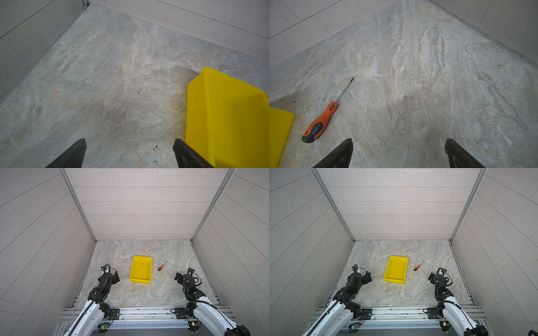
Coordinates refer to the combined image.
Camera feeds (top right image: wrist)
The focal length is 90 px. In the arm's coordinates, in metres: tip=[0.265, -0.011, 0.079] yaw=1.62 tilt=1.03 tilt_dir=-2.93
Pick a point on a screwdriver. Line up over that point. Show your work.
Screwdriver: pixel (327, 113)
Where the gripper would land: (409, 145)
Gap right in the picture ≈ -0.171 m
Gap up in the picture ≈ 0.059 m
Picture right, in the arm's axes = (cos(yaw), sin(yaw)) = (cos(1.62), sin(1.62)) = (-0.049, 0.999)
Picture up, in the arm's axes = (-sin(yaw), cos(yaw)) = (-0.999, -0.049)
Move = gap right · picture right + gap up · picture up = -0.171 · (-0.049, 0.999) + 0.059 · (-0.999, -0.049) = (-0.051, -0.174) m
Goal = tip + move = (0.265, -0.011) + (-0.051, -0.174) = (0.214, -0.185) m
Length of the move = √((-0.051)² + (-0.174)²) = 0.181 m
Lined up to begin with (within 0.02 m)? 0.181 ≥ 0.02, so no
